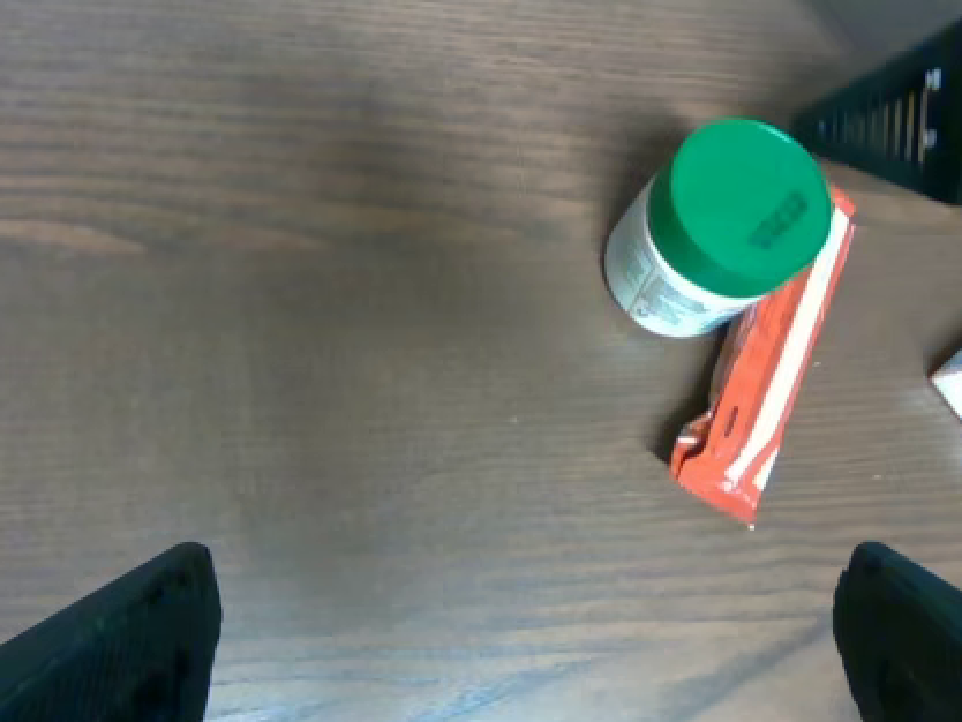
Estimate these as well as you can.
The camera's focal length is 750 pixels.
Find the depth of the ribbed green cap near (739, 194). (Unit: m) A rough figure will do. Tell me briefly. The ribbed green cap near (739, 194) sits 0.28 m from the camera.
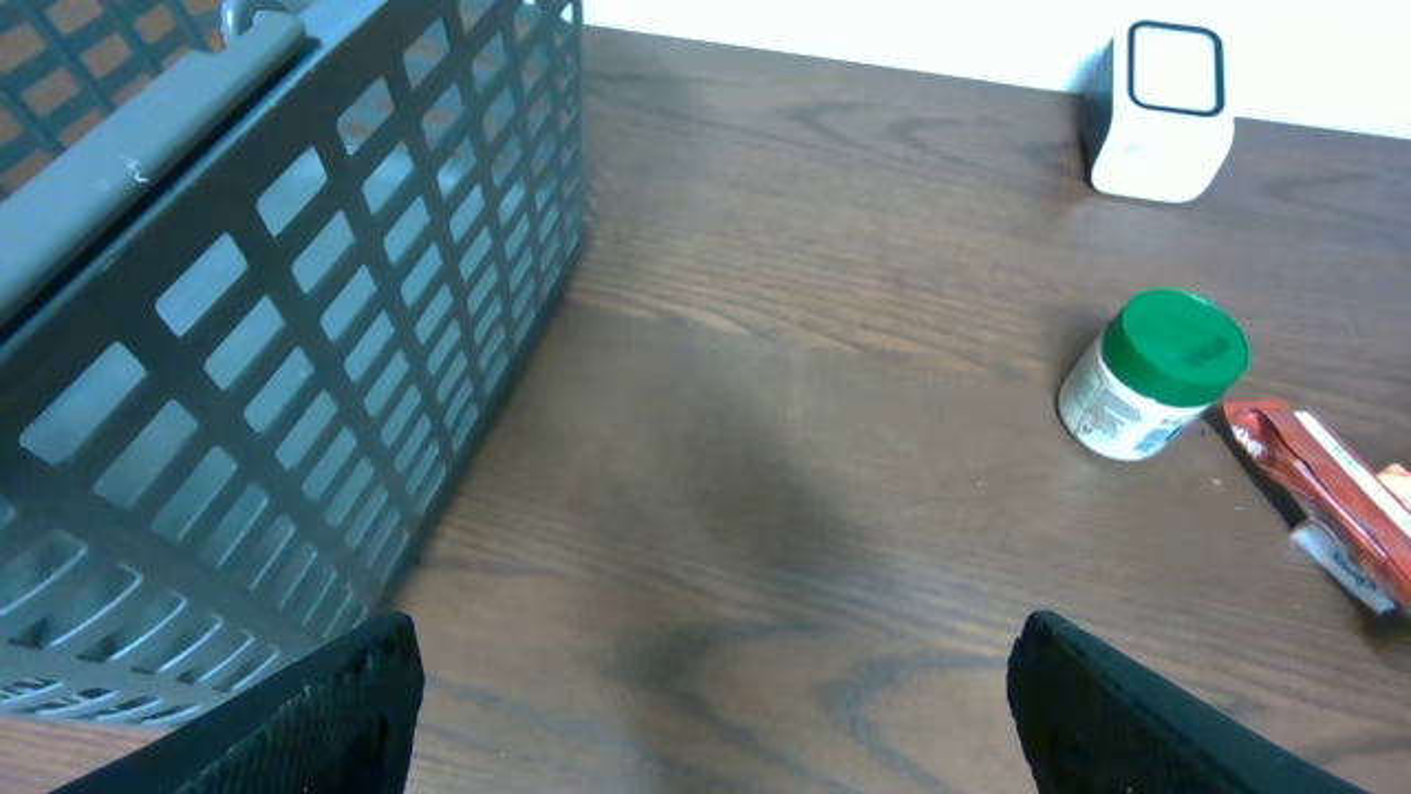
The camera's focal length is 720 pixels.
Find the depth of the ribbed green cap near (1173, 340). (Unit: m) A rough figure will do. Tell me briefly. The ribbed green cap near (1173, 340) sits 0.37 m from the camera.
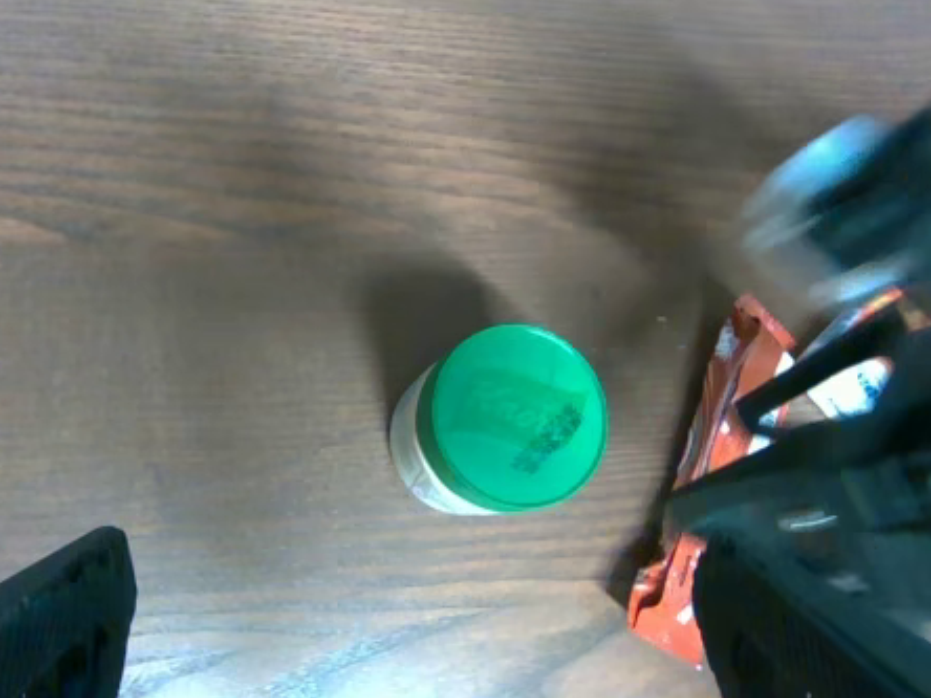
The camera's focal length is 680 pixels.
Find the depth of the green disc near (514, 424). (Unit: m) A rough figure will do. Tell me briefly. The green disc near (514, 424) sits 0.24 m from the camera.
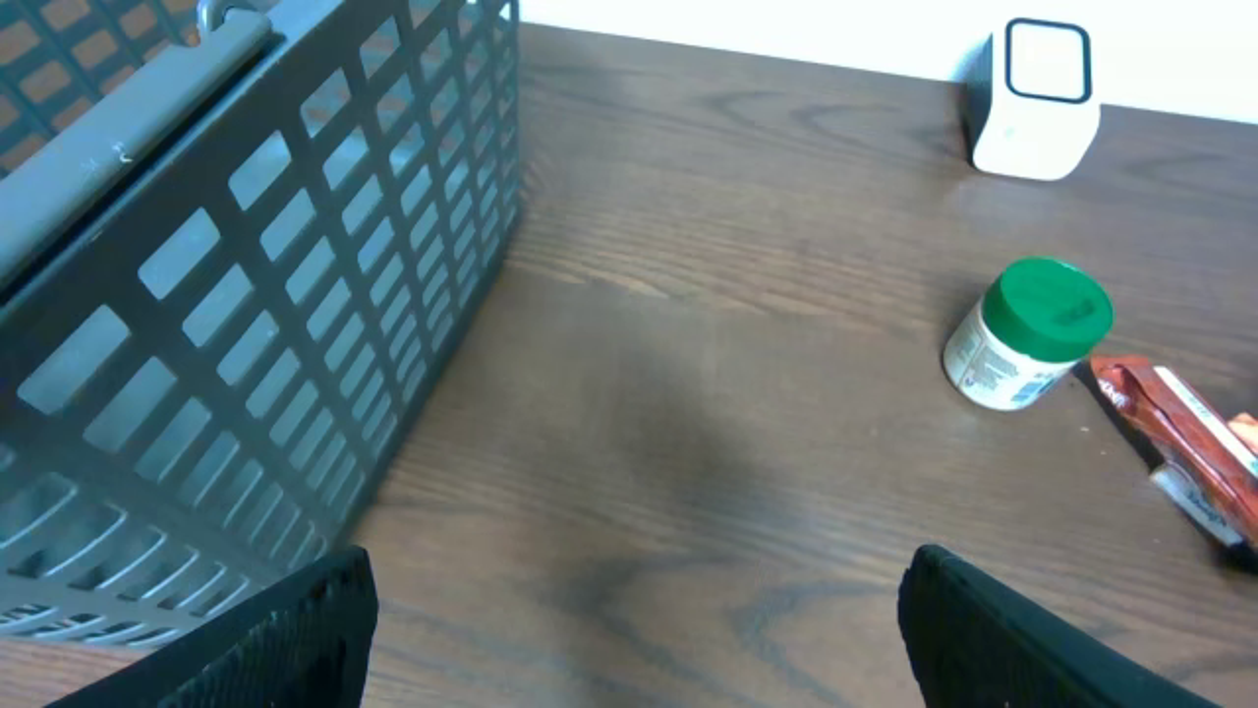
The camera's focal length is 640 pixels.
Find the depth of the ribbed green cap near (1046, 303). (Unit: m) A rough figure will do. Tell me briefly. The ribbed green cap near (1046, 303) sits 0.37 m from the camera.
